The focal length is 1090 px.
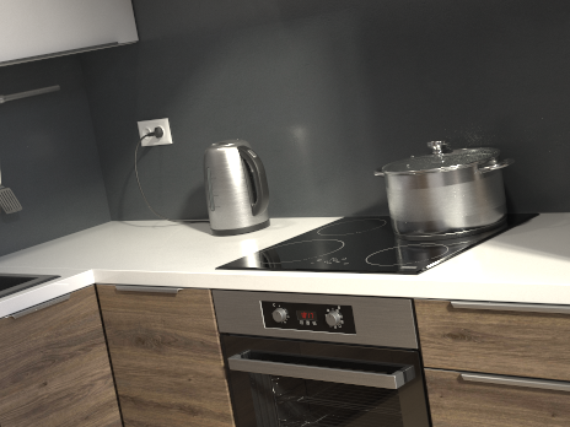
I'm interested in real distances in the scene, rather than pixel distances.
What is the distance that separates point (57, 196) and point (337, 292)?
4.96 feet

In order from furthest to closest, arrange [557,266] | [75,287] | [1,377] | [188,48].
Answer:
[188,48] > [75,287] > [1,377] > [557,266]

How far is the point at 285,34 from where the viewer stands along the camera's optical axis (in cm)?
315

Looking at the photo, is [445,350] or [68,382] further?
[68,382]

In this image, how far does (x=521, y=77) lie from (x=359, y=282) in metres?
0.70

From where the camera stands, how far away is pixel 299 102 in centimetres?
318

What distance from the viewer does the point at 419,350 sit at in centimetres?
238

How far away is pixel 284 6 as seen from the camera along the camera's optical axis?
313cm

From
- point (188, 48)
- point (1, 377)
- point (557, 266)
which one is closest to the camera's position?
point (557, 266)

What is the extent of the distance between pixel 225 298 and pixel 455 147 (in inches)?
28.5

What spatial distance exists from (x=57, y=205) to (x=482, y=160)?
1.62m

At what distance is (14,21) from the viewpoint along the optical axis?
124 inches

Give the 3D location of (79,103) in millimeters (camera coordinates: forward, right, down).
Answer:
(3743, -714, -383)

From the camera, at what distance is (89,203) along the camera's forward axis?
148 inches

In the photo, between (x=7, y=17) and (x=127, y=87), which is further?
(x=127, y=87)

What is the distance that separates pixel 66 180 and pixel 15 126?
275mm

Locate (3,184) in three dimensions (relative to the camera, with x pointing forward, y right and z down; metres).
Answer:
(3.49, -0.92, -0.10)

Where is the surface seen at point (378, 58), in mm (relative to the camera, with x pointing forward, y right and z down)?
(2973, 249, -416)

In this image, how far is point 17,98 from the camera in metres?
3.49

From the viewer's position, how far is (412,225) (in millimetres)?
2657

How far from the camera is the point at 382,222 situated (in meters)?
2.96

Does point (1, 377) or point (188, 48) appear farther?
point (188, 48)

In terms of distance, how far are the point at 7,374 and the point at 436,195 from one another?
1186mm
